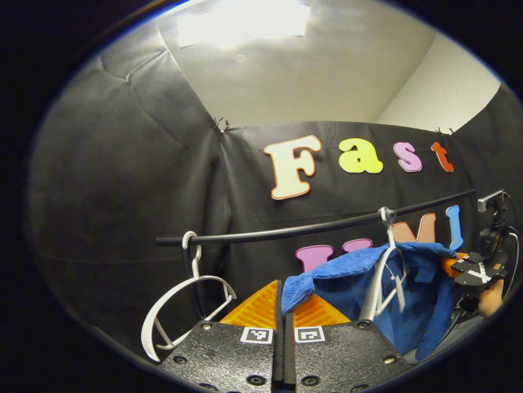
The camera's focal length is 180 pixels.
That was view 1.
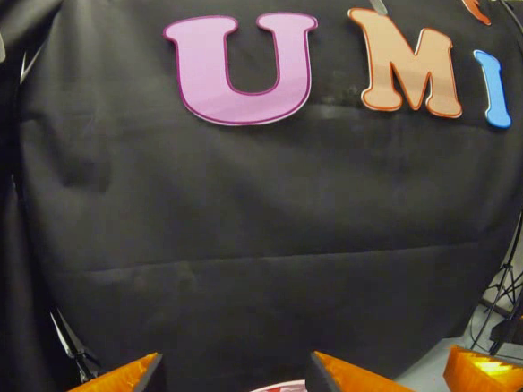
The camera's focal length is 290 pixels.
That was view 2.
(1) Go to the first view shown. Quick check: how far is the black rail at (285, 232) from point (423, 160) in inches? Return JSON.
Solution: {"answer_in": 39.4}
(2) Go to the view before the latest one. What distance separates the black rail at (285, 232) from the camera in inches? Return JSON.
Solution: {"answer_in": 10.1}
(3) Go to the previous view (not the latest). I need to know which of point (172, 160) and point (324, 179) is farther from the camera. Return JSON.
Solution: {"answer": "point (324, 179)"}
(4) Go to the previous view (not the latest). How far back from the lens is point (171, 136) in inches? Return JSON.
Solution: {"answer_in": 17.3}
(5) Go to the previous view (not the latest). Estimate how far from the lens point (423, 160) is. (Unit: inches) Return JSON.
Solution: {"answer_in": 25.3}
